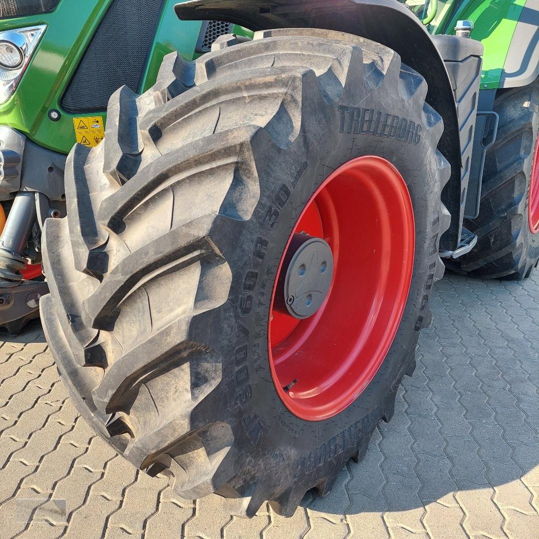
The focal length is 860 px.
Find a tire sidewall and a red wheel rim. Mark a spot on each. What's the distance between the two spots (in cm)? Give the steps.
Tire sidewall: at (260, 277), depth ≈ 231.4 cm
Red wheel rim: at (355, 289), depth ≈ 306.0 cm
Offset in the image plane ≈ 33.3 cm
Depth offset = 306.0 − 231.4 = 74.6 cm
Straight-line distance = √(offset in the image plane² + depth offset²) = √(33.3² + 74.6²) = 81.7 cm
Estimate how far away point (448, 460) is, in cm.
298.1
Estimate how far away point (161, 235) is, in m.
2.202
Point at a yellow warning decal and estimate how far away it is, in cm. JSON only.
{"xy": [89, 130], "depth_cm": 297.2}
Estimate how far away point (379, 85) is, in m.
2.530
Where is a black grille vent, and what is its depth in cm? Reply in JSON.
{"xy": [211, 34], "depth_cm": 311.4}
